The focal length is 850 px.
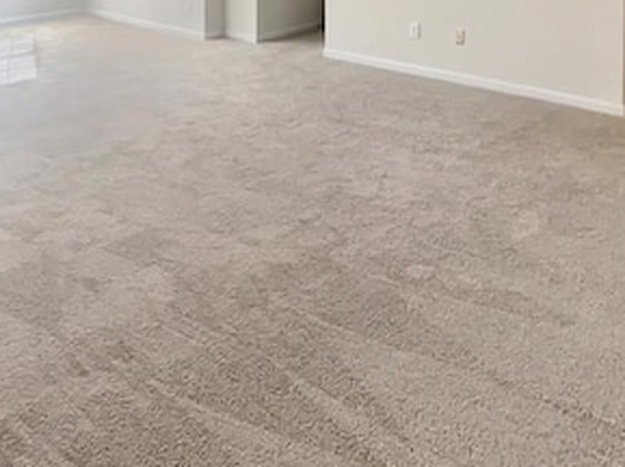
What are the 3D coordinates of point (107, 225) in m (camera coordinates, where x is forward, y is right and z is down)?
(3.85, -0.92, -0.04)

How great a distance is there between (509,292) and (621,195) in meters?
1.38

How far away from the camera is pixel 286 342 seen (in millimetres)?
2808

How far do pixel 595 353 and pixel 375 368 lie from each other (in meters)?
0.71

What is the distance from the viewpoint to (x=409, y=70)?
276 inches

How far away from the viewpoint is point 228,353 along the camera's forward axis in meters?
2.74

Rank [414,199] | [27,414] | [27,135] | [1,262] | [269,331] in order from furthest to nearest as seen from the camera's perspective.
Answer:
[27,135] → [414,199] → [1,262] → [269,331] → [27,414]

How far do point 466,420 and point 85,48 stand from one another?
22.7 ft

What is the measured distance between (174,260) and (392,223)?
3.31ft

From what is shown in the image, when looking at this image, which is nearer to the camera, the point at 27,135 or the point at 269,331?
the point at 269,331

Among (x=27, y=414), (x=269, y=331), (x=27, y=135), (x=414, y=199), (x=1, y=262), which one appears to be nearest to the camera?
(x=27, y=414)

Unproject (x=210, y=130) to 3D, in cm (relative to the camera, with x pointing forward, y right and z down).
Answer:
(542, -65, -66)

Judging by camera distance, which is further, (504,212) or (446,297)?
(504,212)

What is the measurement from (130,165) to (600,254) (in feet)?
8.44

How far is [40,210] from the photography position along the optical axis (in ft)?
13.3

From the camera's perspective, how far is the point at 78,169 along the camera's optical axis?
466 centimetres

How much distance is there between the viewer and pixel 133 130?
214 inches

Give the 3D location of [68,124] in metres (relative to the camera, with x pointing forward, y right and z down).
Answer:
(5.60, -1.60, -0.72)

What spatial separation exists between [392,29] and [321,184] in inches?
124

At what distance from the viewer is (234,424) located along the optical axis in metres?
2.37

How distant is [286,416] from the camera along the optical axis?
2409 millimetres

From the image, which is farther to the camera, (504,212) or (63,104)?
(63,104)

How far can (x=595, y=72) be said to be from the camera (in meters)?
5.81
